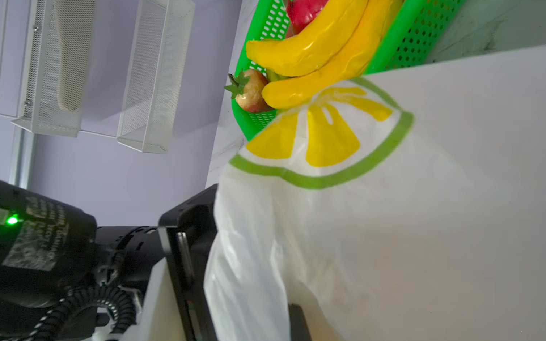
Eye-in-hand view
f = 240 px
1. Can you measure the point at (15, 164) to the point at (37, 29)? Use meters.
approx. 0.260 m
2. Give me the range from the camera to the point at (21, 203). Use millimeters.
approx. 125 mm
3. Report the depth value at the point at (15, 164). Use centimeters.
approx. 53.2 cm
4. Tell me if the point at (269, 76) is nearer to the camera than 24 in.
yes
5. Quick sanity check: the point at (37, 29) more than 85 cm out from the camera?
no
